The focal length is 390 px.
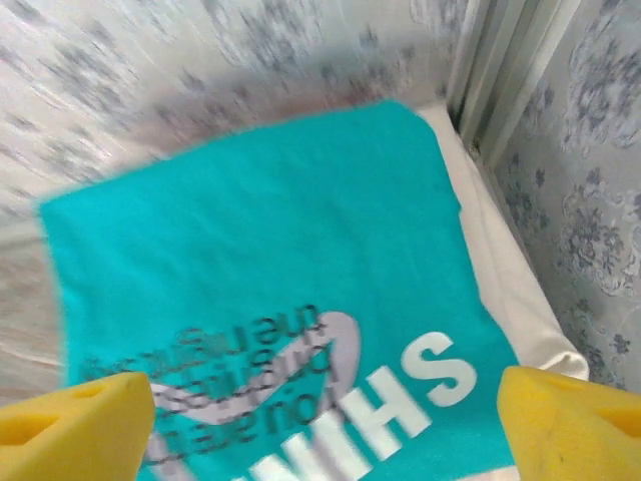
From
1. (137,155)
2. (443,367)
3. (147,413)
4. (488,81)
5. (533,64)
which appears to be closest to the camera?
(147,413)

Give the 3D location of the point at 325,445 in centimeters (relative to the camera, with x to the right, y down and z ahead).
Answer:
(0.1, 9.4, 17.9)

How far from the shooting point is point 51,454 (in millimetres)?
62

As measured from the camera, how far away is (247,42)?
23.1cm

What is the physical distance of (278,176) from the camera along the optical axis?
216 mm

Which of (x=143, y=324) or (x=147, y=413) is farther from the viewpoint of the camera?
(x=143, y=324)

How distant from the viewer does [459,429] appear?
0.571ft

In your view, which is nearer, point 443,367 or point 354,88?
point 443,367

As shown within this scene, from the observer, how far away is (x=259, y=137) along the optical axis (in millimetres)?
222

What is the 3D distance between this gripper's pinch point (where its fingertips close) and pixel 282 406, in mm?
108

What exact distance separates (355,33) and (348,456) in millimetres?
234

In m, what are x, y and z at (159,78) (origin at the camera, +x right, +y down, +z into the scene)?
(-0.101, -0.101, 0.242)

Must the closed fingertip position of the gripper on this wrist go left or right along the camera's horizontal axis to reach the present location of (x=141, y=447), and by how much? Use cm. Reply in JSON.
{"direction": "left", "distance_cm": 4.3}

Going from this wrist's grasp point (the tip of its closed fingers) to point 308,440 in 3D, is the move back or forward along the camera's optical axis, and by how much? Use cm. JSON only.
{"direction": "forward", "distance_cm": 8.8}

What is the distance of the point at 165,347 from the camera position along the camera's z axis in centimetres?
20.1

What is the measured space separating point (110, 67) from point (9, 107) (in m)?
0.073

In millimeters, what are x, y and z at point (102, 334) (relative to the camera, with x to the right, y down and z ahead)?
(-118, 50, 210)

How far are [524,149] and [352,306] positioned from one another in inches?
7.38

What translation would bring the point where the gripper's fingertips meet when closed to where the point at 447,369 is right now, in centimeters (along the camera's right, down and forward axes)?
(5.8, 2.5, 8.9)

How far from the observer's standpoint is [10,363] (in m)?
0.278

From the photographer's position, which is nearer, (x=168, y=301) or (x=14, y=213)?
(x=168, y=301)

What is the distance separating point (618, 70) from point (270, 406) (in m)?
0.232

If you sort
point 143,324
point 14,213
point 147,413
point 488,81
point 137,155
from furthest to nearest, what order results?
1. point 14,213
2. point 137,155
3. point 488,81
4. point 143,324
5. point 147,413

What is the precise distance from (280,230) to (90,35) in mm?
148

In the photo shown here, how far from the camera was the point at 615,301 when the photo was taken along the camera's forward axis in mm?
222

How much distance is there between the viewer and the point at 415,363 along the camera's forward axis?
18.5cm

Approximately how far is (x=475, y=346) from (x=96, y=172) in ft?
0.984
